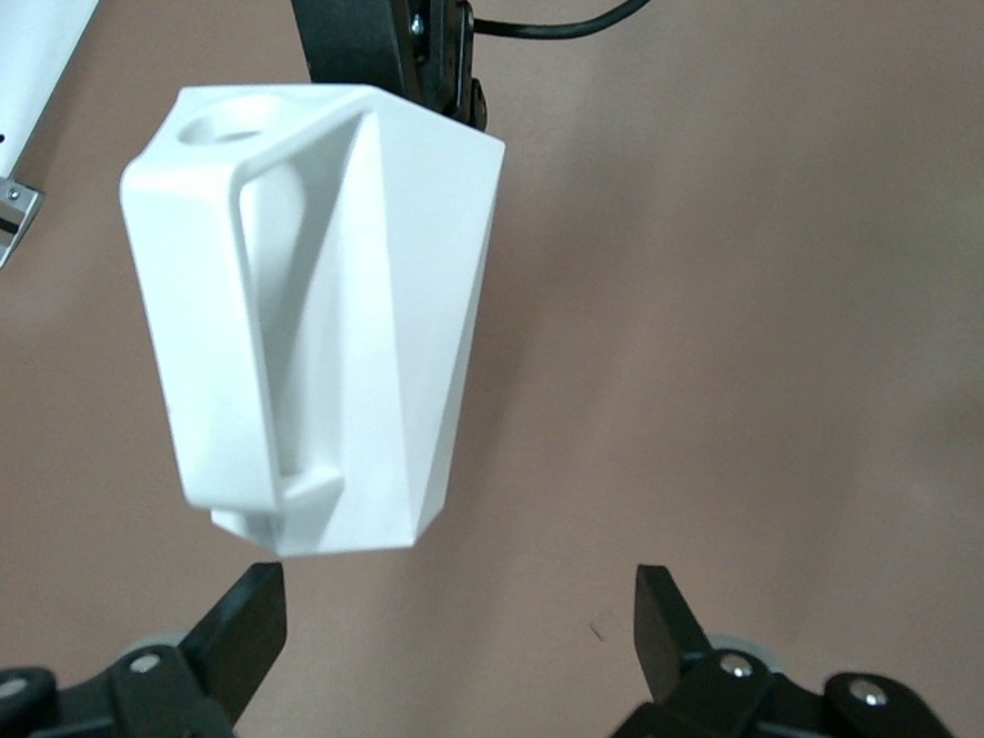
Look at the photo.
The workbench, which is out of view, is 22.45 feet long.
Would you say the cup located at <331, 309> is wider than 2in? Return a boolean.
True
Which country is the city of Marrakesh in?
Morocco
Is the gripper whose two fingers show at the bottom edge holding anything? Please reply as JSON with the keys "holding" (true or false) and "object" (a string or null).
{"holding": false, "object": null}
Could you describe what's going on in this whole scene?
A white, angular, faceted object with a handle-like part sits in front of a plain brownish surface, with a black mechanical part meeting it at the top. Two dark gripper fingers reach in from the bottom corners, and part of a white object with a metal end shows at the upper left.
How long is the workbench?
The workbench is 22.45 feet long.
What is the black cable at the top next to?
A black mechanical part
